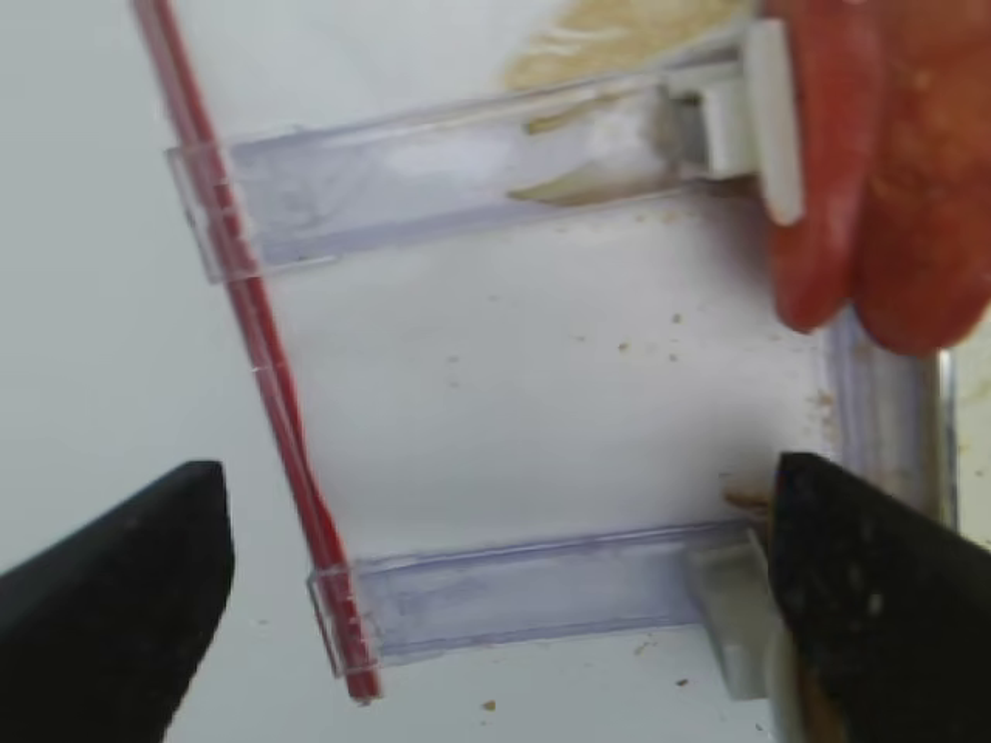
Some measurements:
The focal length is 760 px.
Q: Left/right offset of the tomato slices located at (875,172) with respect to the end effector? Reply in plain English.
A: From here, 3.2 inches right.
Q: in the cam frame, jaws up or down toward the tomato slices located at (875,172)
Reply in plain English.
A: Should be up.
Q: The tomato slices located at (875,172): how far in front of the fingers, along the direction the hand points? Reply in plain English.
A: Something like 2.5 inches.
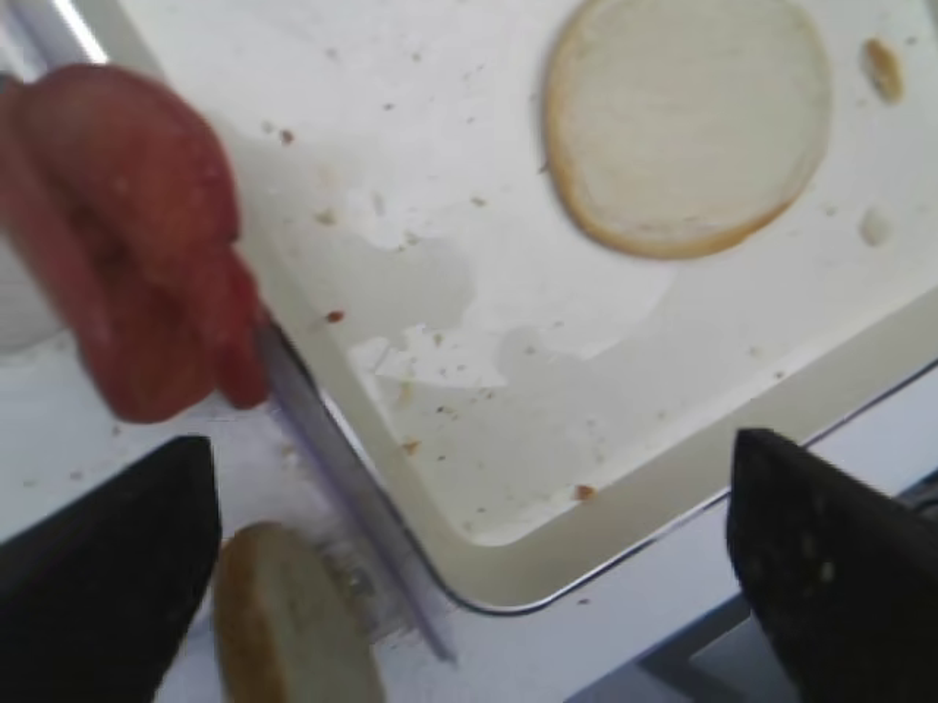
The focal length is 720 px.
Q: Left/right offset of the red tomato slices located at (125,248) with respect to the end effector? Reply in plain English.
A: From here, 3.1 inches left.
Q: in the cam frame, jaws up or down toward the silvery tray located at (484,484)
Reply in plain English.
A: Should be down.
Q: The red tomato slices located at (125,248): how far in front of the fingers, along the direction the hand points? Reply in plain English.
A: Something like 2.3 inches.
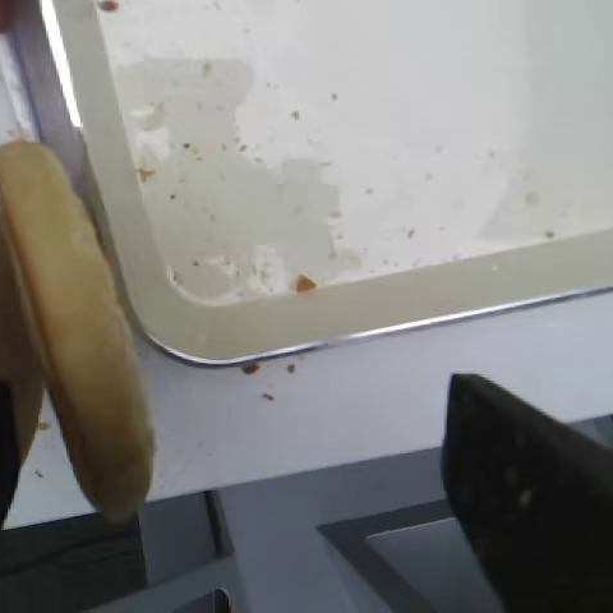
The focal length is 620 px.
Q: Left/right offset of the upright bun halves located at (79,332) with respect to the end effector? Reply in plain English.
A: From here, 1.1 inches left.
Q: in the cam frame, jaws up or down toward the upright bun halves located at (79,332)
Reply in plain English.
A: Should be up.
